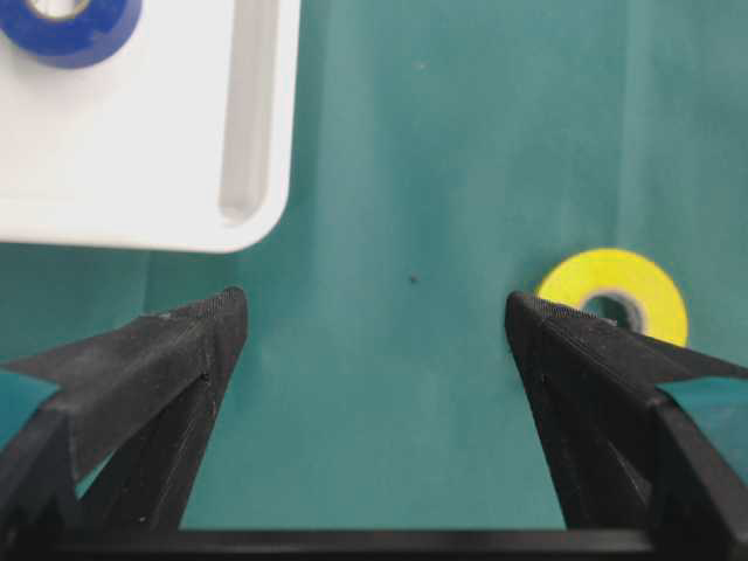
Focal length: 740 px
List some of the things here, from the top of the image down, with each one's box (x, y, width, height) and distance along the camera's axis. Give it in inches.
1. blue tape roll: [0, 0, 141, 68], 15.0 in
2. white plastic tray: [0, 0, 300, 252], 15.6 in
3. yellow tape roll: [536, 249, 152, 97], 14.5 in

